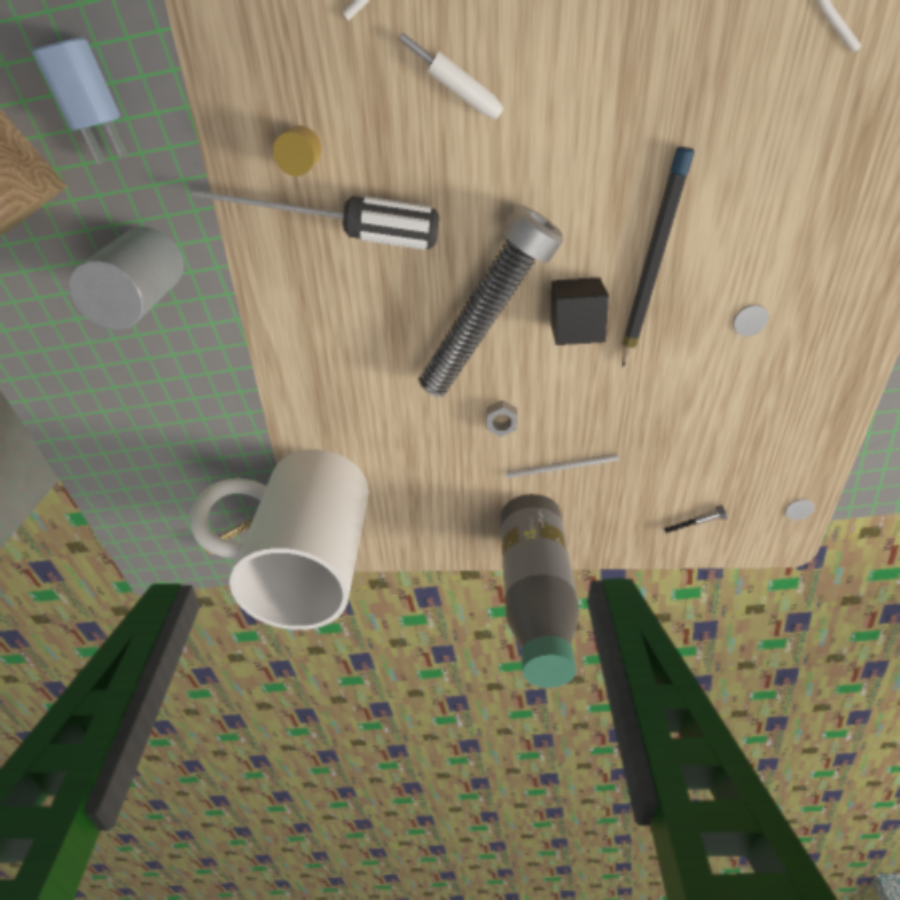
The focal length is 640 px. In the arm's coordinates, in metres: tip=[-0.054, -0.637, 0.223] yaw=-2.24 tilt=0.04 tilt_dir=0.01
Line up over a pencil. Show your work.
Pencil: pixel (656, 248)
Where the gripper would land: (444, 173)
Error right in the image ≈ 0.113 m
Error up in the image ≈ -0.038 m
Image right, in the arm's axes = (cos(yaw), sin(yaw)) = (cos(-2.24), sin(-2.24)) = (-0.620, -0.784)
Image up, in the arm's axes = (-sin(yaw), cos(yaw)) = (0.784, -0.620)
Move = error right * image right + error up * image up = 0.113 * (-0.620, -0.784) + (-0.038) * (0.784, -0.620) = (-0.100, -0.065) m
Target = tip + move = (-0.054, -0.637) + (-0.100, -0.065) = (-0.154, -0.702) m
Length of the move = sqrt((-0.100)^2 + (-0.065)^2) = 0.119 m
Lined up before the move (within 0.02 m)? 0.119 >= 0.02, so no
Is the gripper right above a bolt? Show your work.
Bolt: pixel (492, 294)
Where the gripper would land: (444, 173)
Error right in the image ≈ 0.025 m
Error up in the image ≈ -0.056 m
Image right, in the arm's axes = (cos(yaw), sin(yaw)) = (cos(-2.24), sin(-2.24)) = (-0.620, -0.784)
Image up, in the arm's axes = (-sin(yaw), cos(yaw)) = (0.784, -0.620)
Move = error right * image right + error up * image up = 0.025 * (-0.620, -0.784) + (-0.056) * (0.784, -0.620) = (-0.059, 0.015) m
Target = tip + move = (-0.054, -0.637) + (-0.059, 0.015) = (-0.113, -0.622) m
Length of the move = sqrt((-0.059)^2 + 0.015^2) = 0.061 m
Lined up (within 0.02 m)? 0.061 >= 0.02, so no
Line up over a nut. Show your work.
Nut: pixel (502, 410)
Where the gripper would land: (444, 173)
Error right in the image ≈ 0.034 m
Error up in the image ≈ -0.139 m
Image right, in the arm's axes = (cos(yaw), sin(yaw)) = (cos(-2.24), sin(-2.24)) = (-0.620, -0.784)
Image up, in the arm's axes = (-sin(yaw), cos(yaw)) = (0.784, -0.620)
Move = error right * image right + error up * image up = 0.034 * (-0.620, -0.784) + (-0.139) * (0.784, -0.620) = (-0.130, 0.060) m
Target = tip + move = (-0.054, -0.637) + (-0.130, 0.060) = (-0.184, -0.577) m
Length of the move = sqrt((-0.130)^2 + 0.060^2) = 0.143 m
Lined up before the move (within 0.02 m)? 0.143 >= 0.02, so no
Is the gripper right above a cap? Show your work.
Cap: pixel (296, 150)
Where the gripper would land: (444, 173)
Error right in the image ≈ -0.071 m
Error up in the image ≈ 0.015 m
Image right, in the arm's axes = (cos(yaw), sin(yaw)) = (cos(-2.24), sin(-2.24)) = (-0.620, -0.784)
Image up, in the arm's axes = (-sin(yaw), cos(yaw)) = (0.784, -0.620)
Move = error right * image right + error up * image up = -0.071 * (-0.620, -0.784) + 0.015 * (0.784, -0.620) = (0.056, 0.046) m
Target = tip + move = (-0.054, -0.637) + (0.056, 0.046) = (0.002, -0.591) m
Length of the move = sqrt(0.056^2 + 0.046^2) = 0.072 m
Lined up (within 0.02 m)? 0.072 >= 0.02, so no
